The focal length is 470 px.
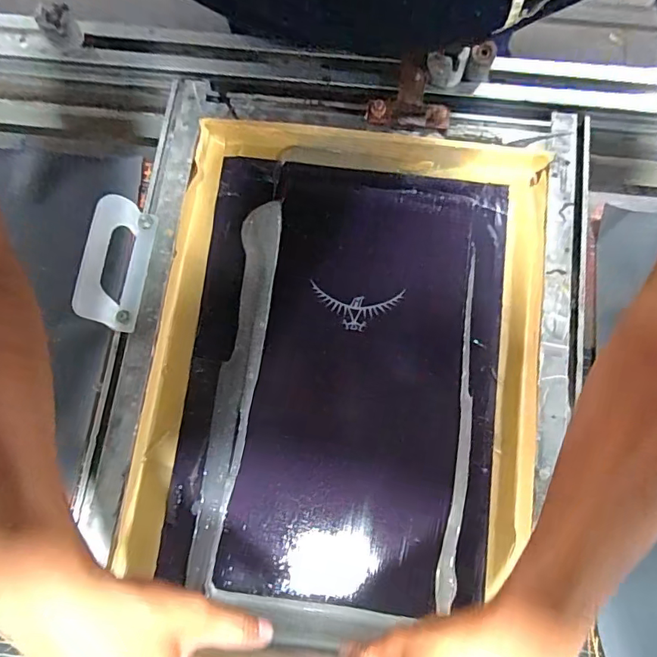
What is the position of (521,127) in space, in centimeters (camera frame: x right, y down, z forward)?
(19.3, -19.6, 50.6)

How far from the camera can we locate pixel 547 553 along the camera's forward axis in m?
0.235

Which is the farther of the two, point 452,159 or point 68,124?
point 68,124

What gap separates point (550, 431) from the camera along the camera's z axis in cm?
39.9

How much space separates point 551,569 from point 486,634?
4.8cm

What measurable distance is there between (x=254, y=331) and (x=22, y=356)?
224 mm

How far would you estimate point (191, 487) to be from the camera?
1.338ft

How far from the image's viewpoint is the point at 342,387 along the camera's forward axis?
1.469ft

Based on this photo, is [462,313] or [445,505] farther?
[462,313]

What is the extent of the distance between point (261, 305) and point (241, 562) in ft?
0.791

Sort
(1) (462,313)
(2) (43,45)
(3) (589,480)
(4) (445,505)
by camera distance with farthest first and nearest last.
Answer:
(2) (43,45)
(1) (462,313)
(4) (445,505)
(3) (589,480)

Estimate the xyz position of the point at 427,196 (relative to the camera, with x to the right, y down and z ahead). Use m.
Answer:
(0.101, -0.131, 0.507)

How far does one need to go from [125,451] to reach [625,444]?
373 millimetres

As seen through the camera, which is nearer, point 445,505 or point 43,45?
point 445,505

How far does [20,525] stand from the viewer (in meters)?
0.216

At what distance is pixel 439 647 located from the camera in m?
0.232

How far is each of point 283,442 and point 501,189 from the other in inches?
13.36

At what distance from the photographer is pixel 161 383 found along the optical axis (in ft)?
1.439

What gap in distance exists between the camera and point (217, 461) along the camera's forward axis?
0.415 meters

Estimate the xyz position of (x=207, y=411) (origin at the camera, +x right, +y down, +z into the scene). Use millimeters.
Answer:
(-114, 80, 432)

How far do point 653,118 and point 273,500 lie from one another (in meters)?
0.528

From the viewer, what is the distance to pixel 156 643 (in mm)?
225

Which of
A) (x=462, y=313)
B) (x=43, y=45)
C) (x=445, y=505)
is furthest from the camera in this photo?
(x=43, y=45)
